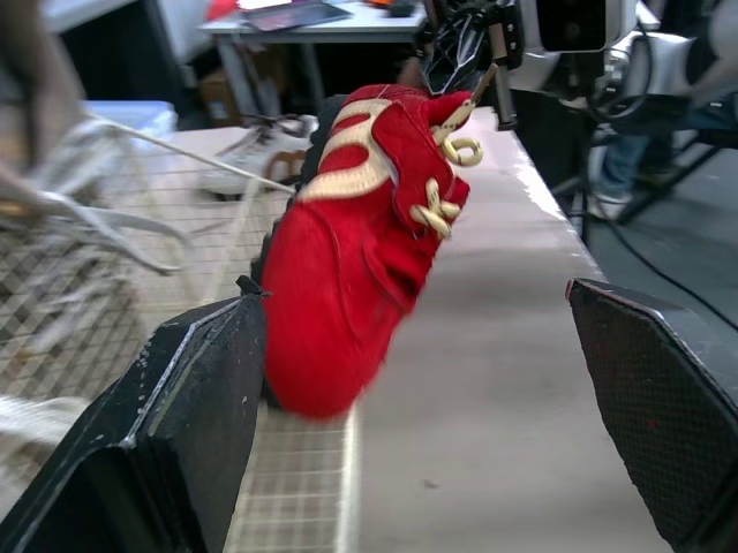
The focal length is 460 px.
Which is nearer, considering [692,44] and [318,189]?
[318,189]

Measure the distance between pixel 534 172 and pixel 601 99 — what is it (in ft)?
0.677

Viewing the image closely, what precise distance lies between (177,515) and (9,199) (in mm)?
172

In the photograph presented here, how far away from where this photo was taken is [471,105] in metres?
0.203

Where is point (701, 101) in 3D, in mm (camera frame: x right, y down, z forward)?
(253, -132, 356)

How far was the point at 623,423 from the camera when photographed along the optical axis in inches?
3.22

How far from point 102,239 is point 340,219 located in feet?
0.410

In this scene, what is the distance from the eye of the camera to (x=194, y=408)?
6.3cm

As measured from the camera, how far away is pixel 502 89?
0.269 metres

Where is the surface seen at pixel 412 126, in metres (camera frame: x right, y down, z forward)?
(0.014, -0.058, 0.183)

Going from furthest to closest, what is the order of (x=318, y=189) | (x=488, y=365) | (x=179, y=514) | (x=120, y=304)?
1. (x=488, y=365)
2. (x=120, y=304)
3. (x=318, y=189)
4. (x=179, y=514)

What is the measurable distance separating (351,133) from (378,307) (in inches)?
2.92

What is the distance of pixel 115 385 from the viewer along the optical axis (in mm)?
63

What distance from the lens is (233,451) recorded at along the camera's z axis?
0.252 ft

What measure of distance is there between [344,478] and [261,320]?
21.5 centimetres

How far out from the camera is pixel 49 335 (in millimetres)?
211

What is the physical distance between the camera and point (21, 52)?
197 millimetres

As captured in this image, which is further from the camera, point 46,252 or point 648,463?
point 46,252

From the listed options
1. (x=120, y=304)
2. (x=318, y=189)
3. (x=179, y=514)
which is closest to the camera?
(x=179, y=514)

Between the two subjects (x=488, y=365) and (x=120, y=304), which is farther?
(x=488, y=365)

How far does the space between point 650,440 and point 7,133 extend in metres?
0.249

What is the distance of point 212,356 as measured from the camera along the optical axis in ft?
0.233

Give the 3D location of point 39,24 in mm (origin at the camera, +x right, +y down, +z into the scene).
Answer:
(-144, -105, 192)
